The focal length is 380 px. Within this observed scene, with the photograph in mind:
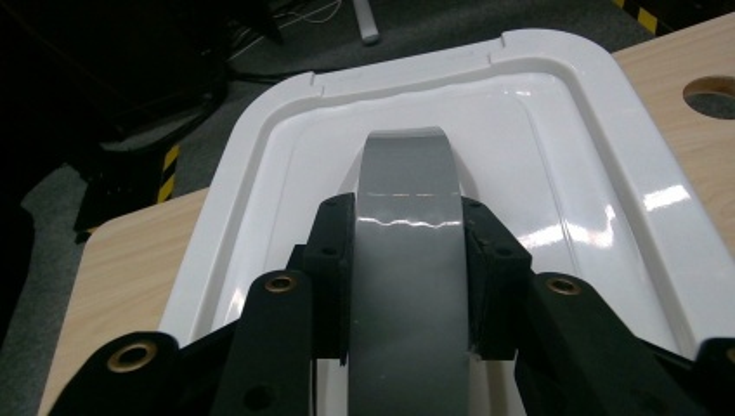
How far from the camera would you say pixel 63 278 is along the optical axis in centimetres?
118.3

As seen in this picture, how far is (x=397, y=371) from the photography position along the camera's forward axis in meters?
0.083

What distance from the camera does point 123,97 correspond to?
138.8cm

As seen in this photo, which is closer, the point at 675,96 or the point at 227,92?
the point at 675,96

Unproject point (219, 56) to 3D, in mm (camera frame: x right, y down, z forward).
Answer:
(-630, -647, 1591)

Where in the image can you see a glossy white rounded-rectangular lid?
(598, 174)

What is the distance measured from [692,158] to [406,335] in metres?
0.292

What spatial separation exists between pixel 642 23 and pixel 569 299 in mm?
1593

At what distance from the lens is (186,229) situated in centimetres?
33.3

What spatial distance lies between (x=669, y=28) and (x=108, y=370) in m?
1.618

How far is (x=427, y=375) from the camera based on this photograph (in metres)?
0.082

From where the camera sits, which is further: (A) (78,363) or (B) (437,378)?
(A) (78,363)

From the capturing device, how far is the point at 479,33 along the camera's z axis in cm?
144.2

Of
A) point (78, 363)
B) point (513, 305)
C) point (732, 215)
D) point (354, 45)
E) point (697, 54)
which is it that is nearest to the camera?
point (513, 305)

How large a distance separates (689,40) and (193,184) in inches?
52.48

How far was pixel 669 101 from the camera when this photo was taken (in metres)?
0.295

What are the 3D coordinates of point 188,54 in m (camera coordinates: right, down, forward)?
(-0.654, -0.561, 1.363)

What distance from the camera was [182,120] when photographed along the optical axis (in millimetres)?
1538
